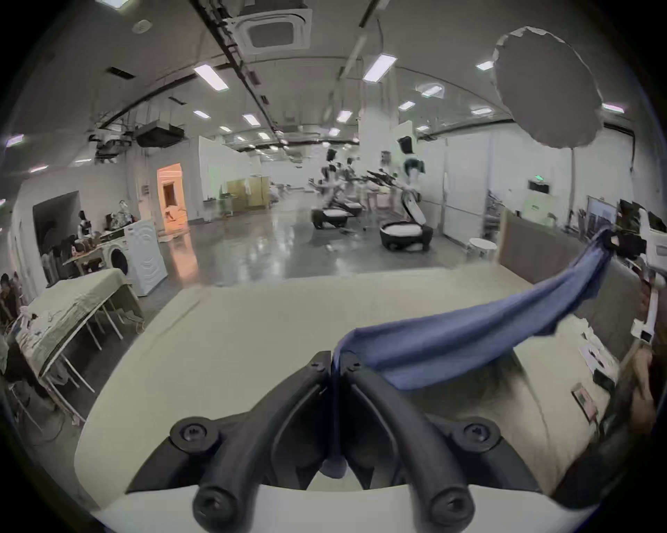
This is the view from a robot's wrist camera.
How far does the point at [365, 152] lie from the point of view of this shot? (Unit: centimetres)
504.7 centimetres.
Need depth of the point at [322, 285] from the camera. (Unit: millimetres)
904 millimetres.
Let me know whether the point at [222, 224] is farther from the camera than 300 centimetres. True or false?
True.
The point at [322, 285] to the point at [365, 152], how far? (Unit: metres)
5.462 metres.
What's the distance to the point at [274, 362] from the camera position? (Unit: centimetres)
50.3 centimetres.
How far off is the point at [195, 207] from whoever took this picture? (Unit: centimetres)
538.7 centimetres.
